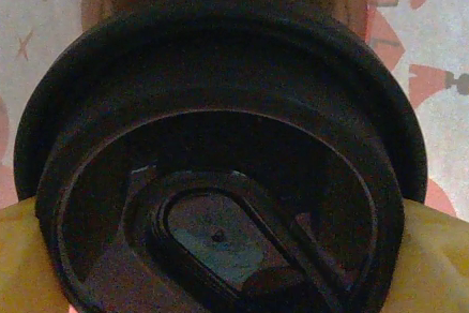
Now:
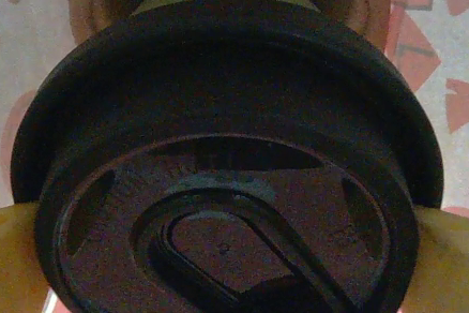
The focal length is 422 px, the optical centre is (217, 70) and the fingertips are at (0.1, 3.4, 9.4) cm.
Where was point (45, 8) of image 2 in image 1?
[66, 6]
